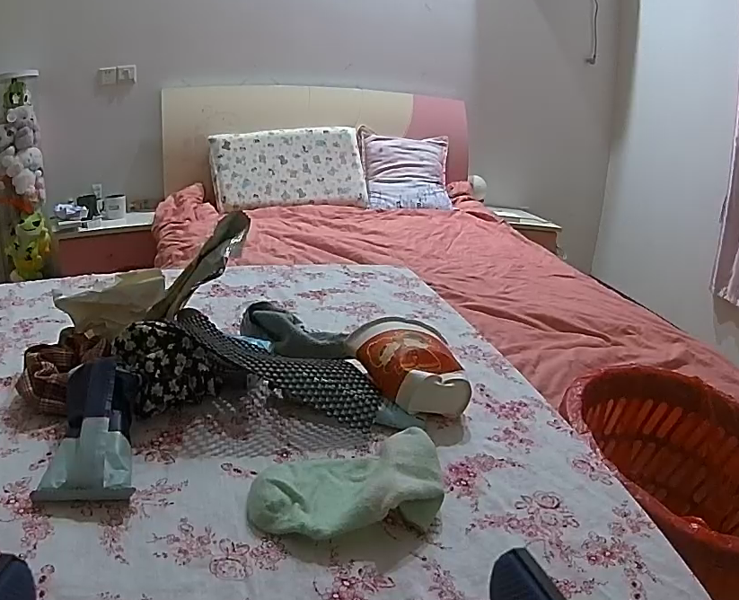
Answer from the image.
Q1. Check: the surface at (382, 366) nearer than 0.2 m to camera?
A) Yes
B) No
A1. B)

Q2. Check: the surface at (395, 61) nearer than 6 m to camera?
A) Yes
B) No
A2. A)

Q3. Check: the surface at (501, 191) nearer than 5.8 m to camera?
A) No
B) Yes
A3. B)

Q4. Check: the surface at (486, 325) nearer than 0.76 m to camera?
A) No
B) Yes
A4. A)

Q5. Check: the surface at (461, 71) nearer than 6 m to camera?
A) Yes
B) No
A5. A)

